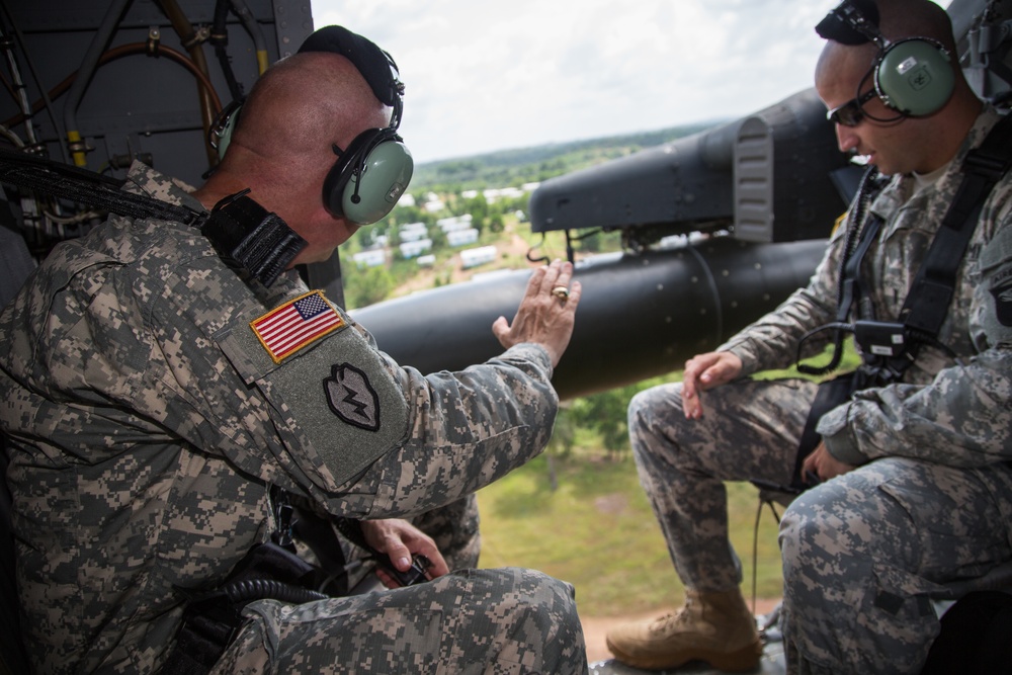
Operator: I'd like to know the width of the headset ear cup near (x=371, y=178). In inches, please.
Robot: Around 2.9 in, I'd say.
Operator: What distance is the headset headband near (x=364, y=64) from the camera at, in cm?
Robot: Looks like 111.2 cm.
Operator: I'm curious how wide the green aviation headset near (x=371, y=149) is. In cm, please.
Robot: 19.4 cm, roughly.
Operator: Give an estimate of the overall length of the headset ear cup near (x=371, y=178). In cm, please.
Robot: 10.5 cm end to end.
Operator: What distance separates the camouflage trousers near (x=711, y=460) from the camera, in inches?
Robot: The depth is 57.7 in.
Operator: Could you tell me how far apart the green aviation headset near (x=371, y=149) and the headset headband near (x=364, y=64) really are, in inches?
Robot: Looks like 4.3 in.
